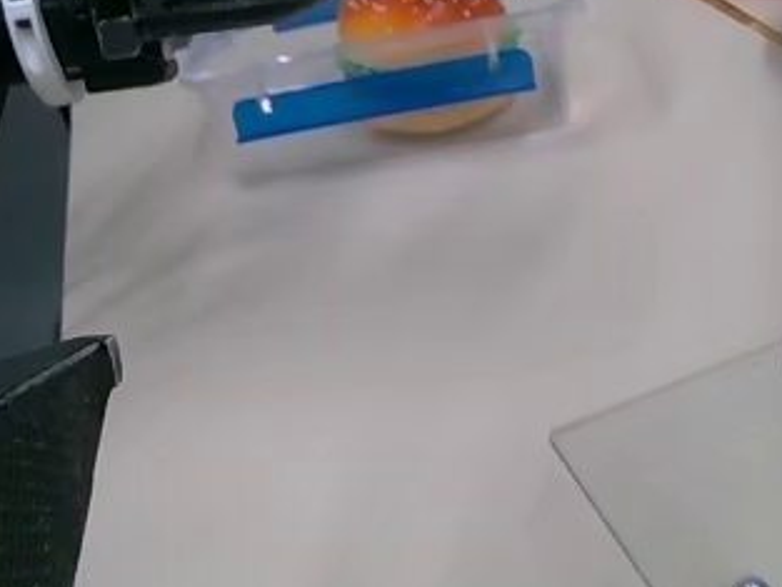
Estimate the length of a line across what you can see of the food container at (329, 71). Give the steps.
Physical size ≈ 17.9 cm
Edge pixels: (200, 98), (565, 23)
Size in pixels = √((565 − 200)² + (98 − 23)²) = 373 px
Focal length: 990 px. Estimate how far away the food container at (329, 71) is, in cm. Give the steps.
Depth = focal length × physical size / size in pixels = 990 × 17.9 / 373 = 47.5 cm
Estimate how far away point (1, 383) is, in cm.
8.0
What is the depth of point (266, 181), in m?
0.509
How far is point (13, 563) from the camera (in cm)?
7.5
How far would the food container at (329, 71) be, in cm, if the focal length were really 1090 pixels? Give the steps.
Depth = focal length × physical size / size in pixels = 1090 × 17.9 / 373 = 52.3 cm
